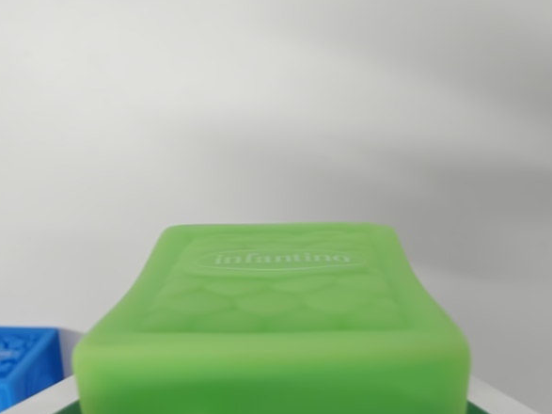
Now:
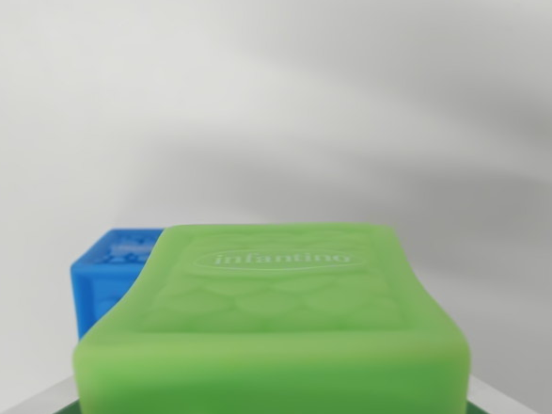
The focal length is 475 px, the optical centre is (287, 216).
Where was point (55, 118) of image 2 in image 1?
out of view
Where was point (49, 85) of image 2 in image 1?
out of view
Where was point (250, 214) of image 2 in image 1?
[98, 315]
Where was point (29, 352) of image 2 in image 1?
out of view
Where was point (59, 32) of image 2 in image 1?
out of view
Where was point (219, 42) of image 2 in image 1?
[56, 164]
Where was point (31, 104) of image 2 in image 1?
out of view
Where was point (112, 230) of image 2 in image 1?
out of view
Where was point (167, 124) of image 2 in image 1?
[13, 235]
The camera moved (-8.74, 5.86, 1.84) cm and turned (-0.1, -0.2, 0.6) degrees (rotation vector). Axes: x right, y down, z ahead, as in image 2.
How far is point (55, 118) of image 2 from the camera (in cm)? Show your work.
Same point in image 1: out of view, so can't triangulate
Depth by eye ≈ 24.4 cm
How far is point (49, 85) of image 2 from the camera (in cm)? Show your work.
Same point in image 1: out of view, so can't triangulate
Depth by eye ≈ 24.0 cm
